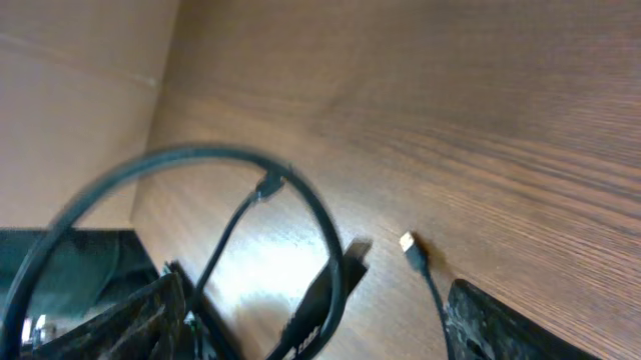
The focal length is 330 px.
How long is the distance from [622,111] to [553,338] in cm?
20.2

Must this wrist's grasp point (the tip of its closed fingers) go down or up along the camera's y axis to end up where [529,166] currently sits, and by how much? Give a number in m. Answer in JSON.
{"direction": "up", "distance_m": 0.043}

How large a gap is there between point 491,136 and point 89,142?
888mm

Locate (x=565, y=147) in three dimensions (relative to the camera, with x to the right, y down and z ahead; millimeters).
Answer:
(162, -20, 211)

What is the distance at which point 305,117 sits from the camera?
1.336 ft

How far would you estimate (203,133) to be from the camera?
0.624 m

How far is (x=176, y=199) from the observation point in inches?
26.76

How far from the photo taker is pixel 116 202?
0.879m

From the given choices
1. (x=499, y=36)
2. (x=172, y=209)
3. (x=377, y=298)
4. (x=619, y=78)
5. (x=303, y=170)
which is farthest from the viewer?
(x=172, y=209)

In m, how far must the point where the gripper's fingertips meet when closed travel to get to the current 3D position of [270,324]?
0.349

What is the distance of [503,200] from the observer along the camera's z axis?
233 mm

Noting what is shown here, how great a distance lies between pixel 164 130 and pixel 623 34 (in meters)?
0.820

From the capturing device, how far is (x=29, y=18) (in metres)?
0.667

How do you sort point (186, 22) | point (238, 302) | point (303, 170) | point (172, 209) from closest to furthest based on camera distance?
point (303, 170) < point (238, 302) < point (172, 209) < point (186, 22)

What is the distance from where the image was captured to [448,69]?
277mm

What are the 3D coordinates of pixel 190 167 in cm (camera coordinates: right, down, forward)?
(-25.4, -2.2, 64.8)

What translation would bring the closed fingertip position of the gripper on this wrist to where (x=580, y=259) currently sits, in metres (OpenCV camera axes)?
(0.162, 0.015, 0.103)

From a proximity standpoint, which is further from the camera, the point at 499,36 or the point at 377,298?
the point at 377,298

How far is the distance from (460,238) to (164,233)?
25.28 inches

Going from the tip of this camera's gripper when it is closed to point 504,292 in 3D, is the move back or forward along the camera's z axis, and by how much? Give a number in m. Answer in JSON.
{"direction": "forward", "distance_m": 0.131}

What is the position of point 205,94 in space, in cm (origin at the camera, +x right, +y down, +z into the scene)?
(-22.1, -16.6, 64.0)

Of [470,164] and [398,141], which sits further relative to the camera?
[398,141]

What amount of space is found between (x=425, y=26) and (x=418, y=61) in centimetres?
3.3

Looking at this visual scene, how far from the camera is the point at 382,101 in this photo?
32.4 cm

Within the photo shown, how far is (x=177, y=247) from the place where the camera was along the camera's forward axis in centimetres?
64.5

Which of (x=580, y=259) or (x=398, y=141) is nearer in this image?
(x=580, y=259)

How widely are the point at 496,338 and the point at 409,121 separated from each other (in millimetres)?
248
